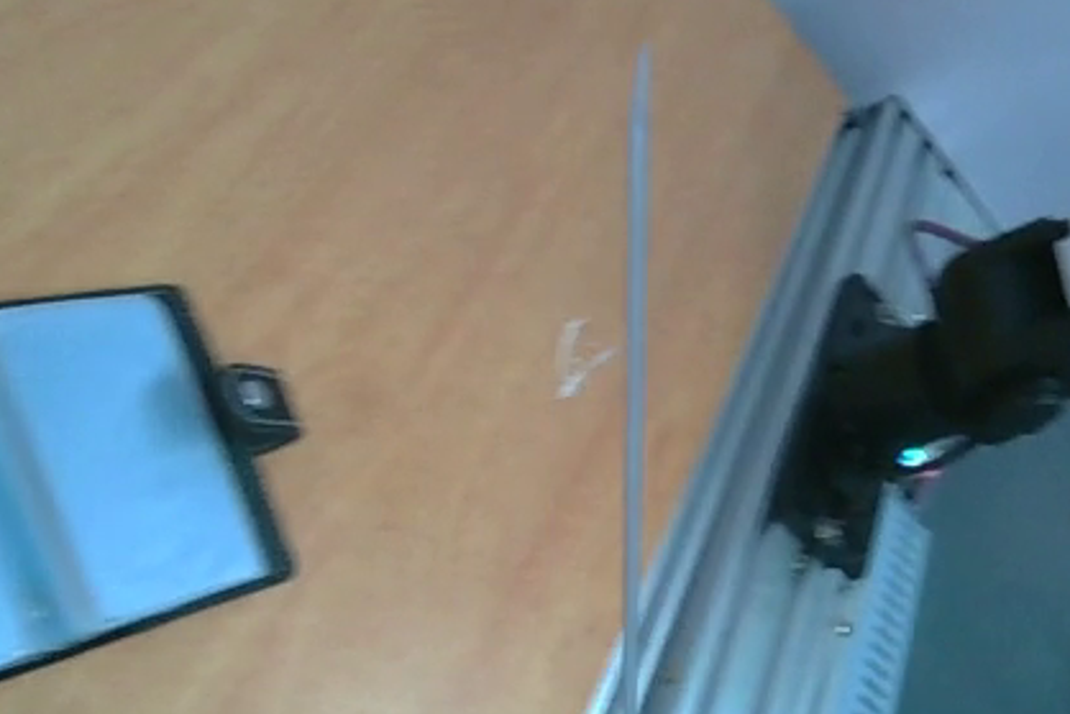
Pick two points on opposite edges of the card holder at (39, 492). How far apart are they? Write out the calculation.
Actual size ≈ 10.3 cm
Opposite edges: (23, 304), (59, 655)
Size in pixels = √((59 − 23)² + (655 − 304)²) = 353 px
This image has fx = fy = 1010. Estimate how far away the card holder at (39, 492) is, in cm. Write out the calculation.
Depth = focal length × actual size ÷ size in pixels = 1010 × 10.3 ÷ 353 = 29.5 cm
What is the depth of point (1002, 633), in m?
0.611
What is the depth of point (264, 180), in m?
0.364
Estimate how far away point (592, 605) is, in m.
0.410
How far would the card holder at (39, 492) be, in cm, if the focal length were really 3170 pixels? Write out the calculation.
Depth = focal length × actual size ÷ size in pixels = 3170 × 10.3 ÷ 353 = 92.5 cm
